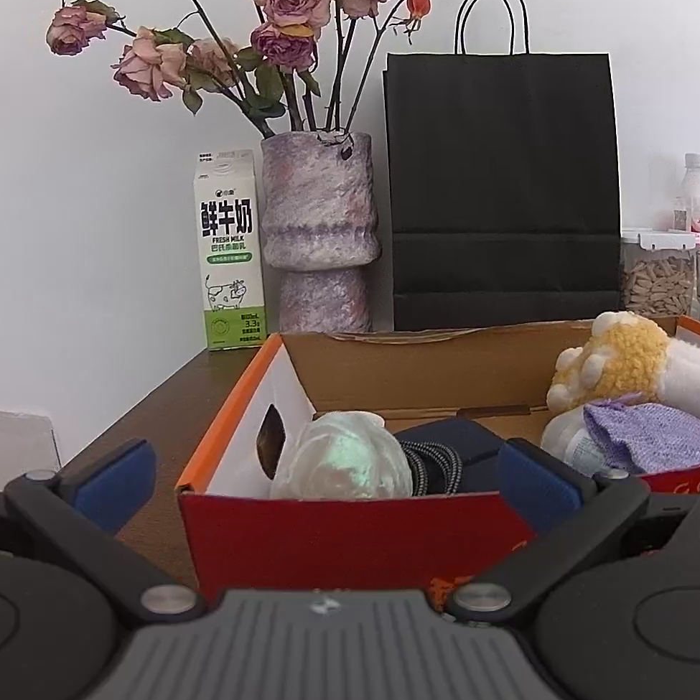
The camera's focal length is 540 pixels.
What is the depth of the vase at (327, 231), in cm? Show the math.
Real size ≈ 12.6 cm
Edge pixels: (261, 231), (375, 231)
Size in the image = 375 - 261 = 114 px
Distance = focal length · real size / size in the image = 540 · 12.6 / 114 = 59.7 cm
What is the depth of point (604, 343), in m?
0.292
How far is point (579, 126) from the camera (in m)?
0.505
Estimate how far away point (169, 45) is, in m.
0.462
